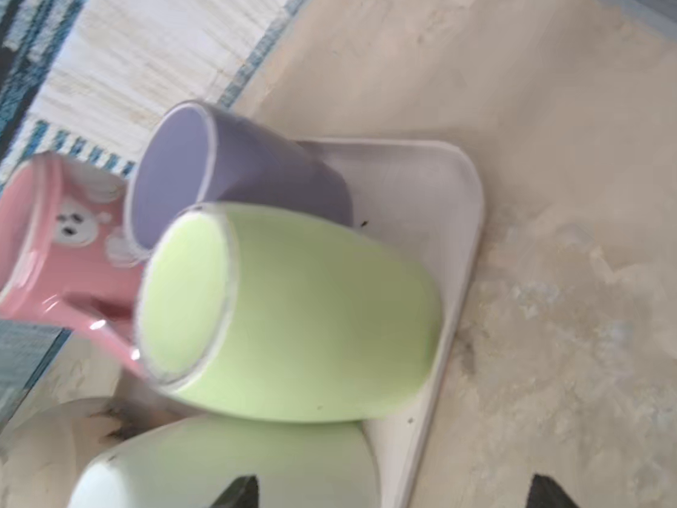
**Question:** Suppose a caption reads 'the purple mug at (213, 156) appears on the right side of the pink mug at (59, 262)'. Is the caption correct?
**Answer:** yes

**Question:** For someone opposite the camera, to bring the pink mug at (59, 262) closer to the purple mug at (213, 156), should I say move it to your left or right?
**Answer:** left

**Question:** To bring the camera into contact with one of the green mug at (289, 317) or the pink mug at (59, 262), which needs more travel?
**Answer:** the pink mug

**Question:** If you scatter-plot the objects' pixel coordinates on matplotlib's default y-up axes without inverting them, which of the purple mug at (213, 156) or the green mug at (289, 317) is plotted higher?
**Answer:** the green mug

